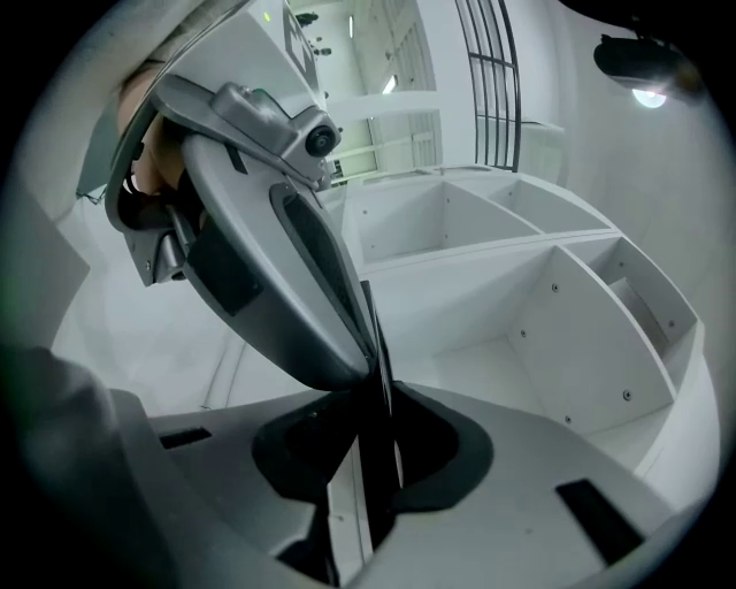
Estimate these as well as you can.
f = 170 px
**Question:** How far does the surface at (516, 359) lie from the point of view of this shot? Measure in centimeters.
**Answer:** Roughly 29.3 cm

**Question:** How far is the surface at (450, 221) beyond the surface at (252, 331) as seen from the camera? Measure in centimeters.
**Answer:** Roughly 46.2 cm

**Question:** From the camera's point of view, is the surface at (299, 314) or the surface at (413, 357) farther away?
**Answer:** The surface at (413, 357)

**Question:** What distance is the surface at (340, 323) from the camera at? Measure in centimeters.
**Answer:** Roughly 6.9 cm

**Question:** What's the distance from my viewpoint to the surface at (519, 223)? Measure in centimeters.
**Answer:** Roughly 24.4 cm

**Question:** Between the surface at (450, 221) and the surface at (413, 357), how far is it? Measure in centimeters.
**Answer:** Roughly 44.2 cm

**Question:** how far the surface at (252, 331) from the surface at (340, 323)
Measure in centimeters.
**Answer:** Roughly 3.4 cm

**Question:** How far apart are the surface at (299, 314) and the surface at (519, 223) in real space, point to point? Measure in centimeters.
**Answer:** Roughly 37.0 cm

